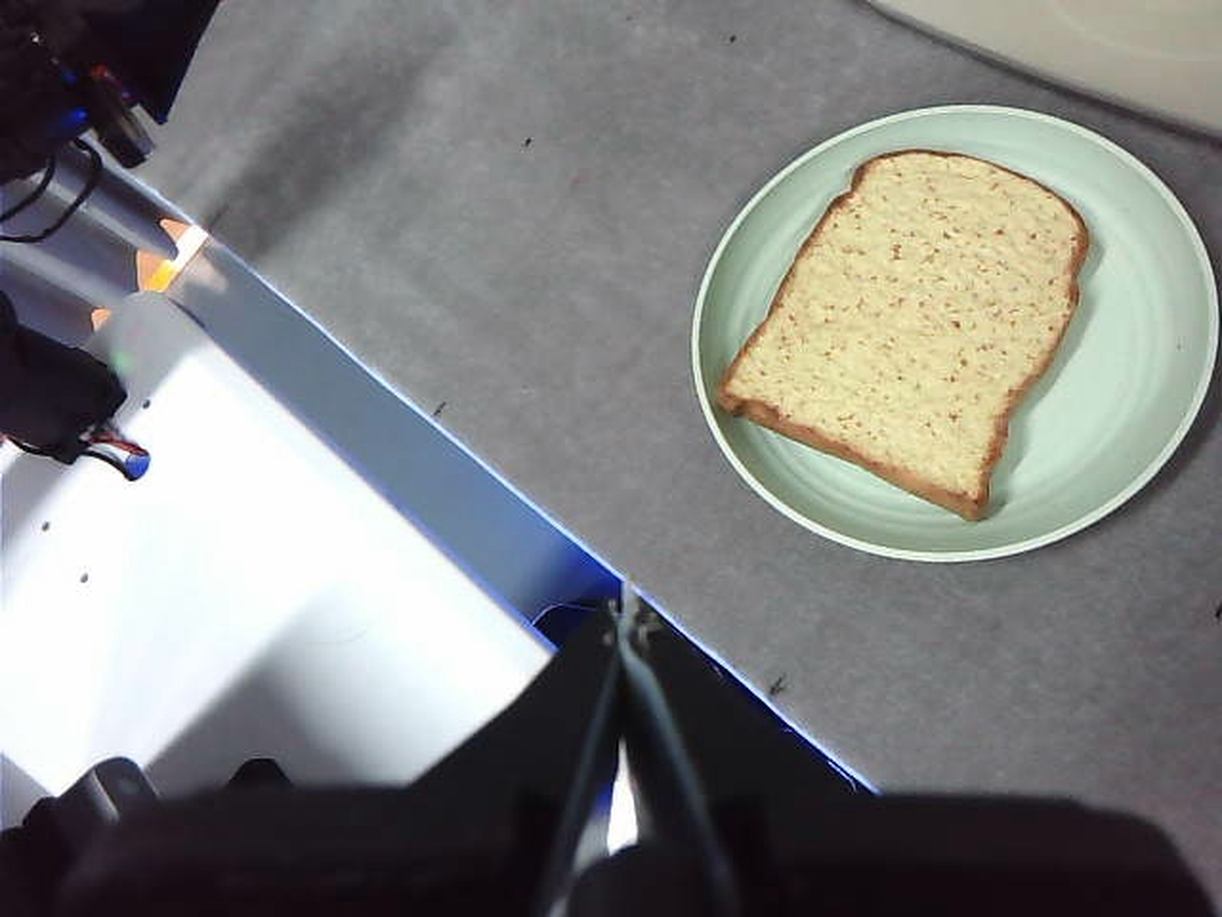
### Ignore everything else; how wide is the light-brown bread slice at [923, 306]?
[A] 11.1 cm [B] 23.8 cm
A

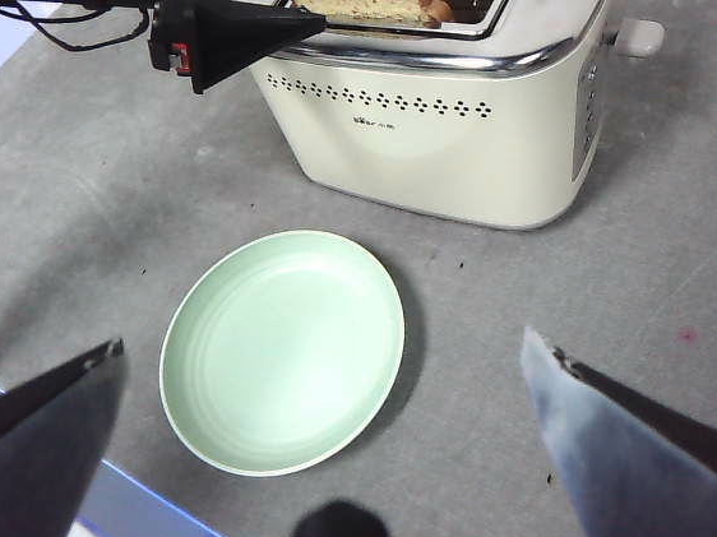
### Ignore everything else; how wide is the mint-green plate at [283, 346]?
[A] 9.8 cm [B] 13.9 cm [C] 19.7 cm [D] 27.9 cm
C

